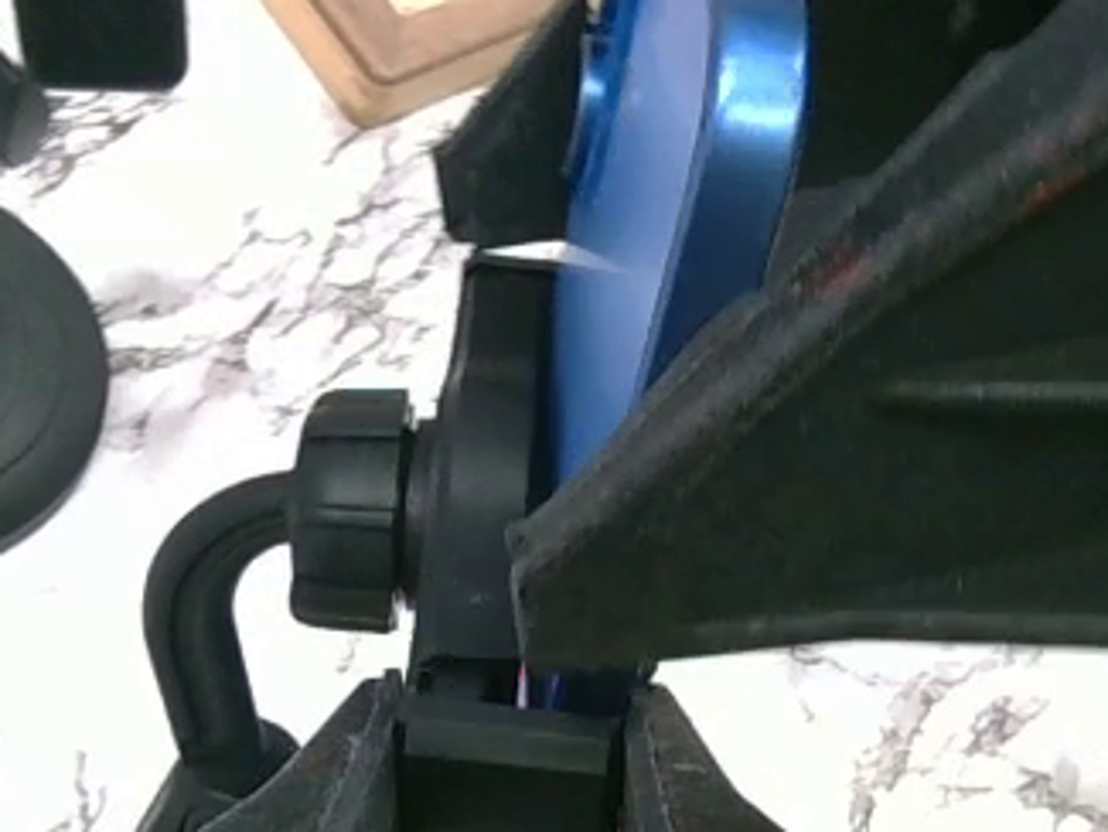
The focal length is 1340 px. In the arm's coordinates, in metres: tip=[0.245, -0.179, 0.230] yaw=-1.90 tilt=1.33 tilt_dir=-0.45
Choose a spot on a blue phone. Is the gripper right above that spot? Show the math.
Blue phone: at (683, 155)
Going straight down, the gripper lands at: (518, 716)
Offset right in the image ≈ -0.015 m (measured in the arm's xy plane; from this camera angle, the point appears right of the landing spot)
Offset up in the image ≈ 0.019 m
Image right, in the arm's axes = (cos(yaw), sin(yaw)) = (cos(-1.90), sin(-1.90)) = (-0.323, -0.946)
Image up, in the arm's axes = (-sin(yaw), cos(yaw)) = (0.946, -0.323)
Move = offset right · image right + offset up · image up = -0.015 · (-0.323, -0.946) + 0.019 · (0.946, -0.323) = (0.023, 0.008) m
New position = tip + move = (0.245, -0.179) + (0.023, 0.008) = (0.268, -0.171) m
Distance to move = √(0.023² + 0.008²) = 0.024 m
Lined up (within 0.02 m)? 0.024 ≥ 0.02, so no
